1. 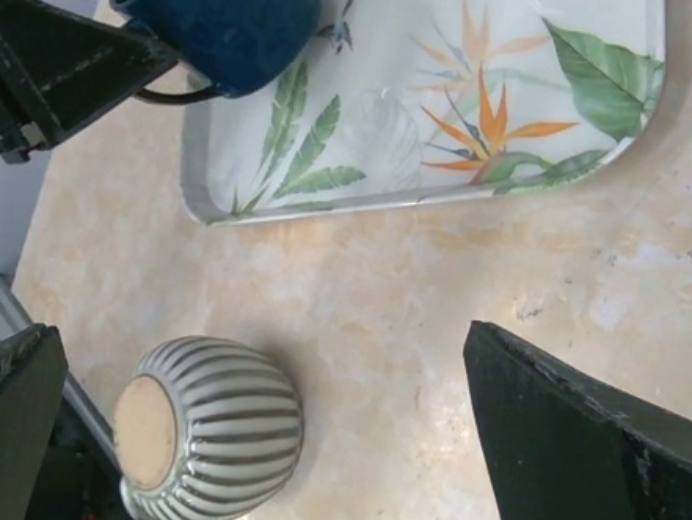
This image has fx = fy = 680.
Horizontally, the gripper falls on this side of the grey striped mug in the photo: right
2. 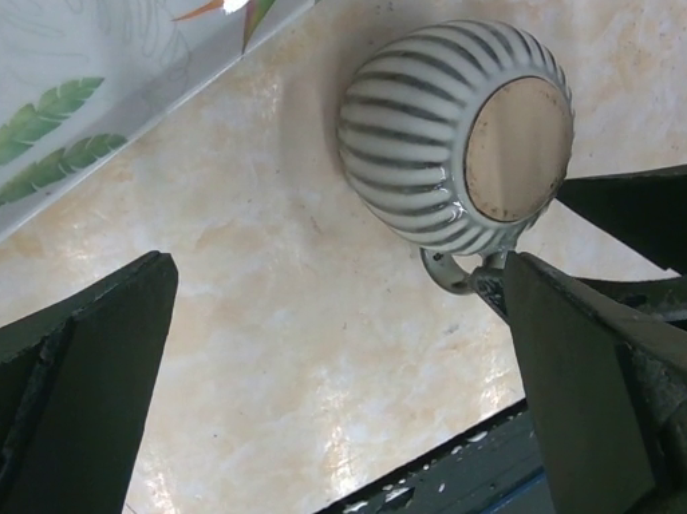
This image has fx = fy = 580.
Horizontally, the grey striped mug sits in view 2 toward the right.
